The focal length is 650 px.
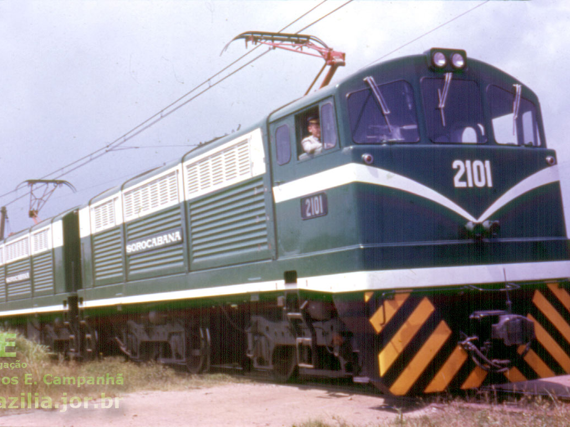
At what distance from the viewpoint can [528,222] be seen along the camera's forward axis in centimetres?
682

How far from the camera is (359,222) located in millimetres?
6219

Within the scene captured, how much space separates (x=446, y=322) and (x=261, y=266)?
2.43 m

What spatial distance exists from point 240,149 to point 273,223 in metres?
1.28

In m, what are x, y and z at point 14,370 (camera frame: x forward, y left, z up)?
(9.01, 3.73, -2.17)

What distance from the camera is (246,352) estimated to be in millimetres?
9558

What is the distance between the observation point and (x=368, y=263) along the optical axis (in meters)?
6.14

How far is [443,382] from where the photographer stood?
627 centimetres

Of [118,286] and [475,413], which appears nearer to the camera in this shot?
[475,413]

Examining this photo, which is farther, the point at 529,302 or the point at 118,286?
the point at 118,286

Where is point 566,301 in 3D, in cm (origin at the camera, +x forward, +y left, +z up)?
(685, -296, -93)

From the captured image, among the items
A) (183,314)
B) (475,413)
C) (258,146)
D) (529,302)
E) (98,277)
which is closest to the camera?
(475,413)

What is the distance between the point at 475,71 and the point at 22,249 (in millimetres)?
14466

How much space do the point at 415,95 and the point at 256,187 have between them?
2.33 meters

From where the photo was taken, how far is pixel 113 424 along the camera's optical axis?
6337 mm

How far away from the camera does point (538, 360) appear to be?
261 inches

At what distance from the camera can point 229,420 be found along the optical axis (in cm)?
635

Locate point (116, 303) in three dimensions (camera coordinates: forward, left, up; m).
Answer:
(12.01, 3.10, -1.66)

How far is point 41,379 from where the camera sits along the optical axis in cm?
877

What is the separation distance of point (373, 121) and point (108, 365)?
7141 mm

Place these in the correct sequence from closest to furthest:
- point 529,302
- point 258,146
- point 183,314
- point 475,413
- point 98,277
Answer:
point 475,413 → point 529,302 → point 258,146 → point 183,314 → point 98,277

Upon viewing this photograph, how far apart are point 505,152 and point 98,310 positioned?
30.3 feet

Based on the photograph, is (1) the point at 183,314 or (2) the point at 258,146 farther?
(1) the point at 183,314
